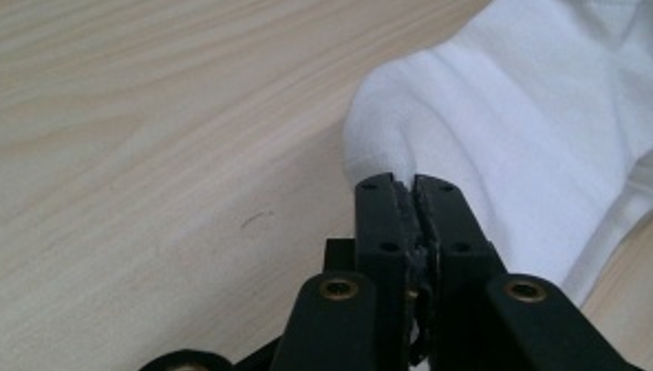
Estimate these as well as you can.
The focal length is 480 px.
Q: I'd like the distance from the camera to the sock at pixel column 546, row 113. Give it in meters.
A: 0.161 m
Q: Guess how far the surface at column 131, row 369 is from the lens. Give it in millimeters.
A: 140 mm
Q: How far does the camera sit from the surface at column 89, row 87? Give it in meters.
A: 0.191 m
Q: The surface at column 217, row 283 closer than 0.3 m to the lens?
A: yes
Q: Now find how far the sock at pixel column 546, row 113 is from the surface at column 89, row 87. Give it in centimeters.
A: 17.0 cm
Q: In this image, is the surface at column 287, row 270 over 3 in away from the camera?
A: yes
